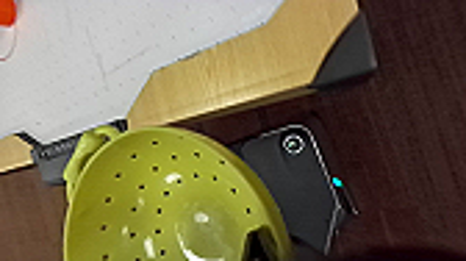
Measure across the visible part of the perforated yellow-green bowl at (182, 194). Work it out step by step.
True size ≈ 11.7 cm
Endpoints: (70, 194), (267, 194)
Size in the image = 267 − 70 = 197 px
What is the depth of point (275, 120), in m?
1.03
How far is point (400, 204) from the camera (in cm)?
86.3
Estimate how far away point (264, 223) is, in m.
0.13
